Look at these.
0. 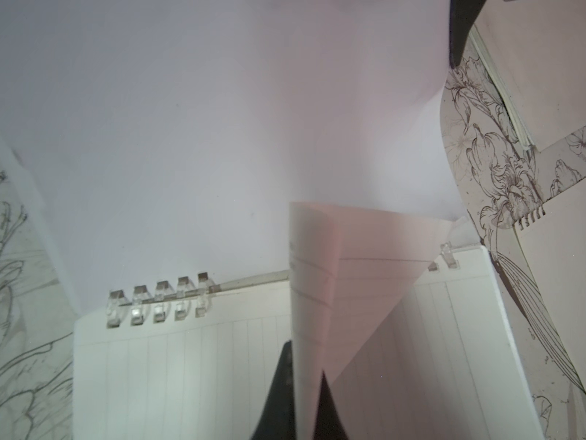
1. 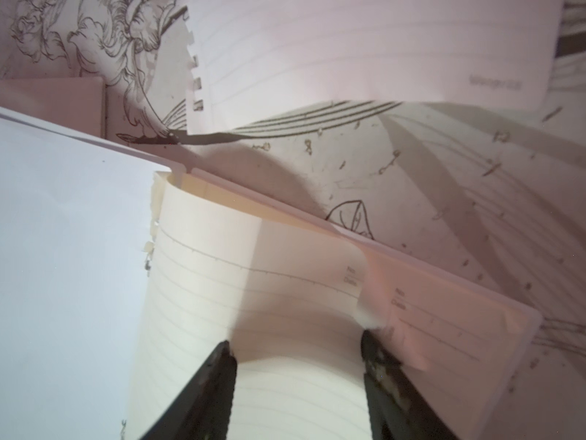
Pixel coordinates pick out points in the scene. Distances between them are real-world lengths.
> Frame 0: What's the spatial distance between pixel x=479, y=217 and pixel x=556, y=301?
10.3 cm
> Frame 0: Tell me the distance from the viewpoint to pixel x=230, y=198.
13.5 cm
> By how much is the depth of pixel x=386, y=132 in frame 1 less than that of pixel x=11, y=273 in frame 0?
2.8 cm
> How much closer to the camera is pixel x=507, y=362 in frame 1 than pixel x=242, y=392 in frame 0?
4.7 cm
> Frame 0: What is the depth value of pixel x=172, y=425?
12.0 cm
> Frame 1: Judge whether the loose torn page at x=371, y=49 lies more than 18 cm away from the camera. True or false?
false
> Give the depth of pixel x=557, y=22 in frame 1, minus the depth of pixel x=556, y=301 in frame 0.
-14.7 cm
